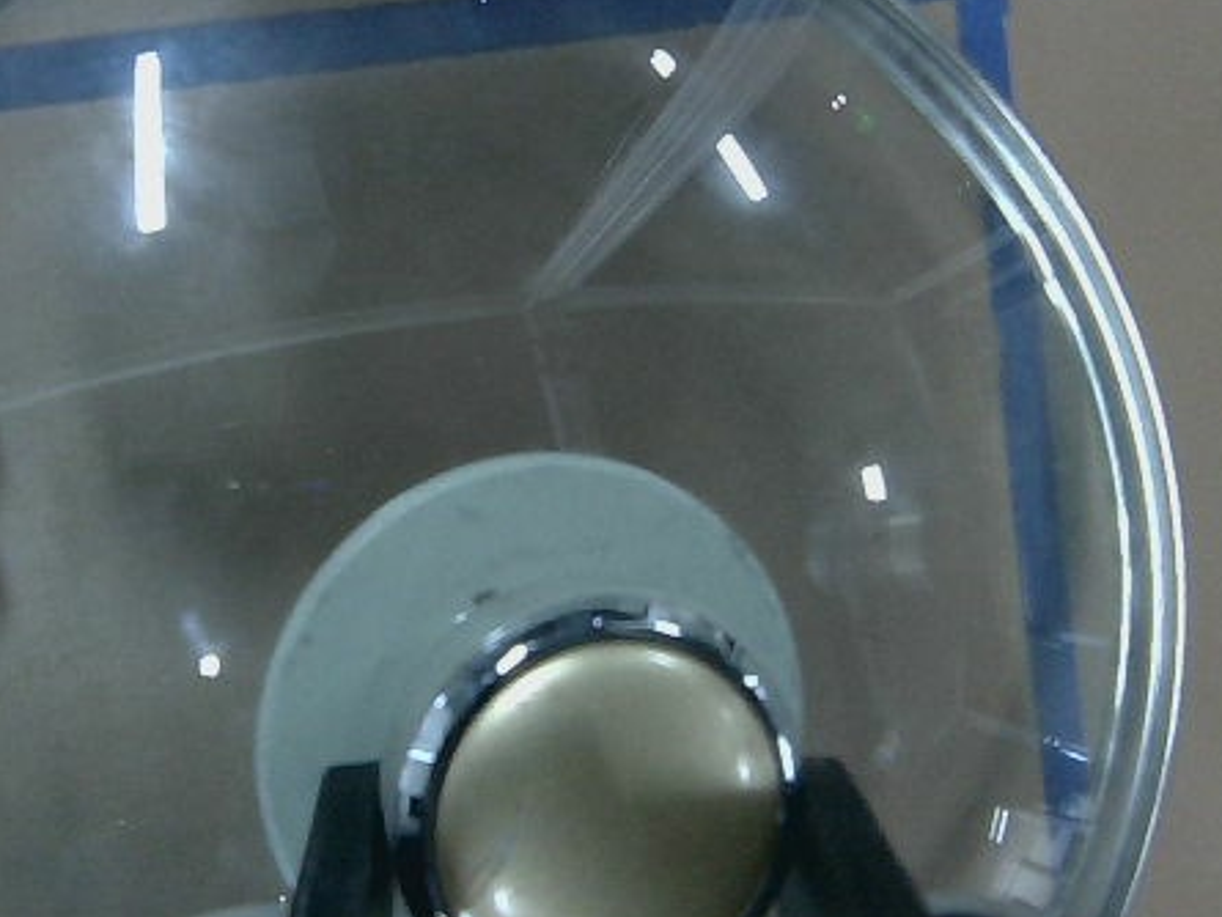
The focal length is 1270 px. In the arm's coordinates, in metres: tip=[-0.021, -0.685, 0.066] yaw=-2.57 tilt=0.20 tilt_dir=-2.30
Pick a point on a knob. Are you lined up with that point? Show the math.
Knob: at (600, 805)
Where the gripper would land: (578, 839)
Offset right in the image ≈ -0.005 m
Offset up in the image ≈ 0.015 m
Image right, in the arm's axes = (cos(yaw), sin(yaw)) = (cos(-2.57), sin(-2.57)) = (-0.841, -0.541)
Image up, in the arm's axes = (-sin(yaw), cos(yaw)) = (0.541, -0.841)
Move = offset right × image right + offset up × image up = -0.005 × (-0.841, -0.541) + 0.015 × (0.541, -0.841) = (0.012, -0.010) m
Goal = tip + move = (-0.021, -0.685) + (0.012, -0.010) = (-0.009, -0.695) m
Length of the move = √(0.012² + (-0.010)²) = 0.016 m
Lined up (within 0.02 m)? 0.016 < 0.02, so yes
